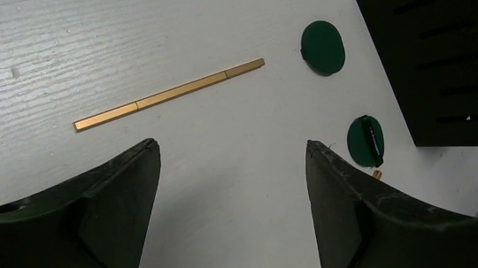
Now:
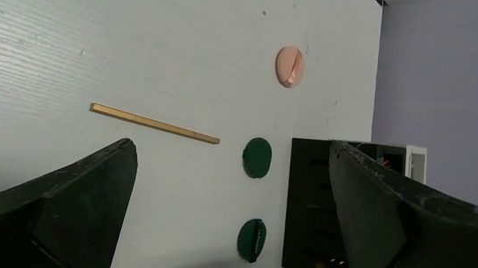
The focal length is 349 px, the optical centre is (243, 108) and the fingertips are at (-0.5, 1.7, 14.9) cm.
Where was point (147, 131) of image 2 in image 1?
[164, 109]
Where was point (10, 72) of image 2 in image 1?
out of view
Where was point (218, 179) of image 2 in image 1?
[287, 103]
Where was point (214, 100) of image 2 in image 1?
[226, 14]
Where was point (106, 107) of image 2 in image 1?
[93, 116]
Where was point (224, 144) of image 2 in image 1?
[271, 60]
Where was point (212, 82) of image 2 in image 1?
out of view
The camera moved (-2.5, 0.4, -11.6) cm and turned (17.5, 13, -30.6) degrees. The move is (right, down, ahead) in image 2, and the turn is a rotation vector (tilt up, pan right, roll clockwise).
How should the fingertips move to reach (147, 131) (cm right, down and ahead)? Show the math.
Same point in image 1: (164, 109)
Lens distortion: small
Corrected for the turn = (164, 109) rotated by (-17.5, -13, 30.6) degrees = (56, 150)
Shift in x = 56 - 147 = -91 px
Pixels from centre = 56 - 243 = -187 px
Depth = (focal length × move right - pixels from centre × move ahead) / shift = (349 × (-2.5) - (-187) × (-11.6)) / (-91) = (-872.5 - 2169.2) / (-91) = -3041.7 / (-91) = 33.4 cm
Right of the camera = (x - centre x) × depth / focal length = (147 - 243) × 33.4 / 349 = -9.2 cm
Down from the camera = (y - centre y) × depth / focal length = (131 - 108) × 33.4 / 349 = 2.2 cm
From the fingertips = (right, down, depth) - fingertips = (-9.2, 2.2, 33.4) - (-0.5, 1.7, 14.9) = (-8.7, 0.5, 18.5) cm
Between the fingers? no
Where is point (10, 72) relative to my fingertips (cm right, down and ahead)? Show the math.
Same point in image 1: out of view, so can't triangulate
Depth by eye ≈ 25.2 cm
Right of the camera ≈ -17.1 cm
Down from the camera ≈ -2.6 cm
From the fingertips = (right, down, depth) - fingertips = (-17.1, -2.6, 25.2) - (-0.5, 1.7, 14.9) = (-16.6, -4.3, 10.3) cm
Between the fingers? no
